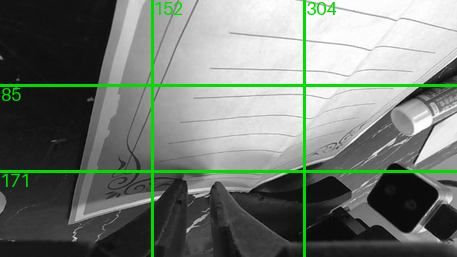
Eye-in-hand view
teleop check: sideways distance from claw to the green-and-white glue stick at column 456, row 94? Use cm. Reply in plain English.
The left/right displacement of the green-and-white glue stick at column 456, row 94 relative to the tool tip is 14.8 cm right.
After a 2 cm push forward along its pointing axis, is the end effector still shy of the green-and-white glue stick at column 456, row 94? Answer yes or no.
yes
